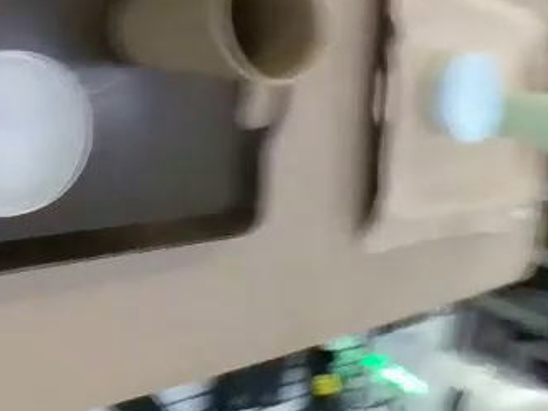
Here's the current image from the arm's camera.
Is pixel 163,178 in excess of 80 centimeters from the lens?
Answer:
No
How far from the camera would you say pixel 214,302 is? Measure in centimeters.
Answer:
59.9 centimeters
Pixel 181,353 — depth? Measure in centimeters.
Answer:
58.4 centimeters
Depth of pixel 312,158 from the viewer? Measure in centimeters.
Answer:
64.9 centimeters
